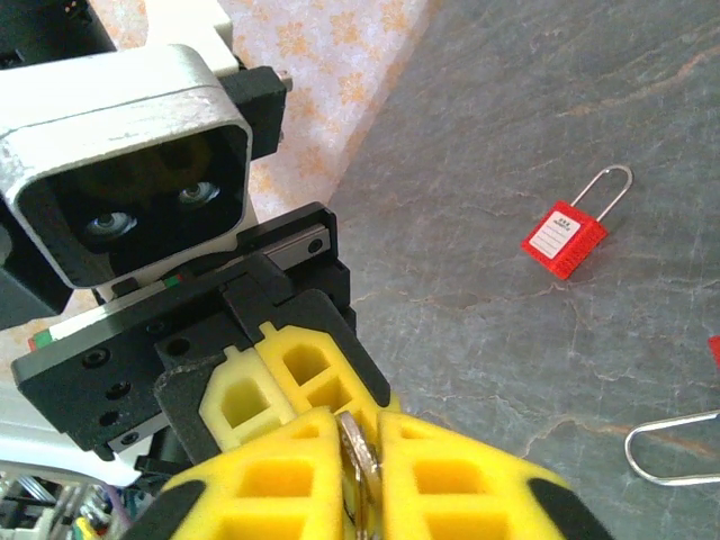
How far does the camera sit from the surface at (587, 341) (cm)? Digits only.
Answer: 28.2
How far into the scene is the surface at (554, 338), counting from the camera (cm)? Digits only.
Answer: 30.2
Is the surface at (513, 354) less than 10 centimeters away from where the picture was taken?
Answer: No.
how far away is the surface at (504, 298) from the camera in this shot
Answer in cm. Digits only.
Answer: 34.9
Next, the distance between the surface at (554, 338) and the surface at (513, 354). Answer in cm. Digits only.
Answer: 3.3
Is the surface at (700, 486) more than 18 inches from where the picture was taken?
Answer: No.
